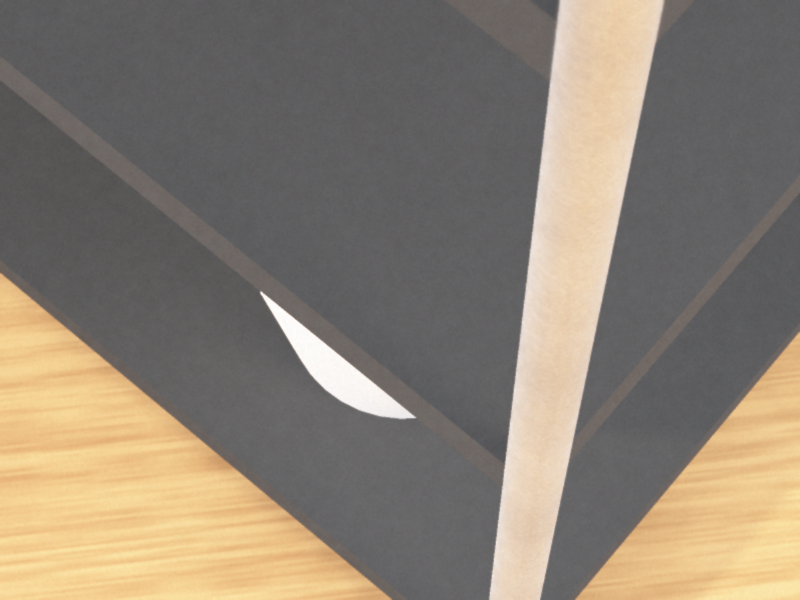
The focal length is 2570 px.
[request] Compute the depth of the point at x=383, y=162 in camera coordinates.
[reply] 45.9 cm
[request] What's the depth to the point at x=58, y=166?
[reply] 65.2 cm
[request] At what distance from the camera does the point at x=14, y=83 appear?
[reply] 47.5 cm
